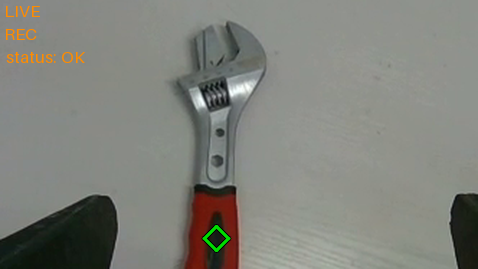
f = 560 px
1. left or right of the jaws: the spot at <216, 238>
Left!
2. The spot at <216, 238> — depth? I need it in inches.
About 14.7 inches.
